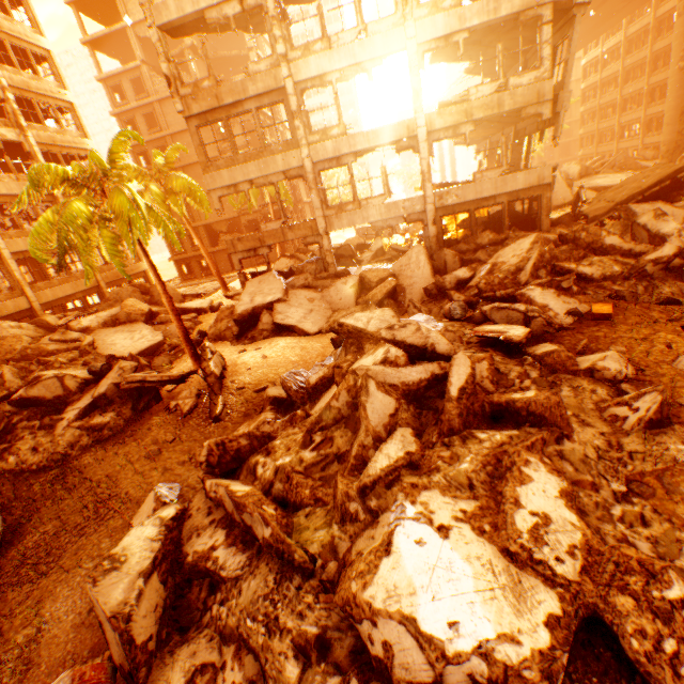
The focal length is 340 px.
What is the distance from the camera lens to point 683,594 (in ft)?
10.1

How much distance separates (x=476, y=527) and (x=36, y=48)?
35183 mm

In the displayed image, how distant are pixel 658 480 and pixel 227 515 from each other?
593 centimetres

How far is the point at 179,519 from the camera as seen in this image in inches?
207

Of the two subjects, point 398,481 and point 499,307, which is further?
point 499,307

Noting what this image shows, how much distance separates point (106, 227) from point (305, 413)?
10.6 m

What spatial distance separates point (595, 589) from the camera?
3.22 meters

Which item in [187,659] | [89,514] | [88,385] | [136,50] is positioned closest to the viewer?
[187,659]

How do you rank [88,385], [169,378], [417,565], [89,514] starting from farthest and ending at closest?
[88,385], [169,378], [89,514], [417,565]

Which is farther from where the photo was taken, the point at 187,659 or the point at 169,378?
the point at 169,378

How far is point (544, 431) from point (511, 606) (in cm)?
268

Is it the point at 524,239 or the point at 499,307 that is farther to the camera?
the point at 524,239

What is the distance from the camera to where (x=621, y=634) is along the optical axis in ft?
9.48

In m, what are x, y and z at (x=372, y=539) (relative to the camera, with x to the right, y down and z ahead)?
(0.34, 2.20, 3.81)

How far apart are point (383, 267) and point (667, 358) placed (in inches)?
397

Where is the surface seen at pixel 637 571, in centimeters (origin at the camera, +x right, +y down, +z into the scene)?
(281, 218, 325)

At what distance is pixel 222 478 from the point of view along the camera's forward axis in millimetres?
5957

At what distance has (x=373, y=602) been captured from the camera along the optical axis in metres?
2.98

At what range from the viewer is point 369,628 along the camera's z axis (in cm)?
302

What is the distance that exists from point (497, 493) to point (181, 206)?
2568 cm

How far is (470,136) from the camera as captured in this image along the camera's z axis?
21.6 meters

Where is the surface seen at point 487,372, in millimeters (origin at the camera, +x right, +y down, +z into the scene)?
(2844, 594, 6668)

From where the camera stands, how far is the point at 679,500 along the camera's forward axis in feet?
13.7
